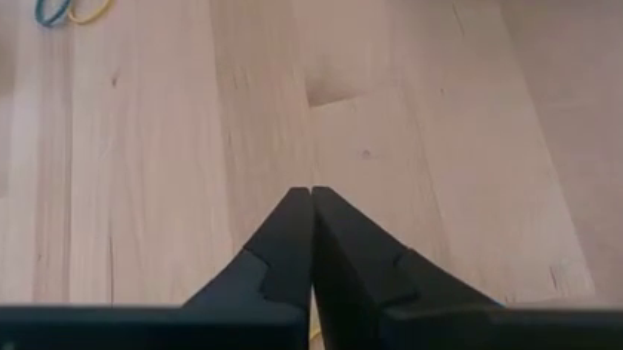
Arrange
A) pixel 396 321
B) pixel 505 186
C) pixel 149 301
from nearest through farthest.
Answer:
pixel 396 321 < pixel 505 186 < pixel 149 301

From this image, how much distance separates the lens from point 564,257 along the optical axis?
19.5 centimetres

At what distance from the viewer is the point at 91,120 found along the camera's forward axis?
0.264 metres

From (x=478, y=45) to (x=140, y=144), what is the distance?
17.5 centimetres

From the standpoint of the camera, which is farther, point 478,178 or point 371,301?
point 478,178

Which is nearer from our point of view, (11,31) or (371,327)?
(371,327)

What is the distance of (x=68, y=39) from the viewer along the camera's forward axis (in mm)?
283

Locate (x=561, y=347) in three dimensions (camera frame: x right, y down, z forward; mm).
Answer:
(18, 12, 37)

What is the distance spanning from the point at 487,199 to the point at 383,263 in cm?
14.5

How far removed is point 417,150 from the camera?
21.7 cm

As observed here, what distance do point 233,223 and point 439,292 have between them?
0.562 feet

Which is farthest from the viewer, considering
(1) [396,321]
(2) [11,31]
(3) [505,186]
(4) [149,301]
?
(2) [11,31]

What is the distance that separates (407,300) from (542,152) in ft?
0.542

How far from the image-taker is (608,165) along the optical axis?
0.199m

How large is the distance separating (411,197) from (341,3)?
0.105 metres

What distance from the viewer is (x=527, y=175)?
0.205 m

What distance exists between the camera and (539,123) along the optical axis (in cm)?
20.8

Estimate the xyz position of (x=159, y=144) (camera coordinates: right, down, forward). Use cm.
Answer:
(-8.1, -1.6, 24.9)

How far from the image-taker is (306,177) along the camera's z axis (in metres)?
0.226

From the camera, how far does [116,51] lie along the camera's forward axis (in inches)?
10.71

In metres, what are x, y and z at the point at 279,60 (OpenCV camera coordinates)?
(-0.017, -0.059, 0.244)

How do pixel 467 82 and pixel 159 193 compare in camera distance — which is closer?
pixel 467 82

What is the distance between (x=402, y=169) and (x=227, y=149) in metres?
0.085
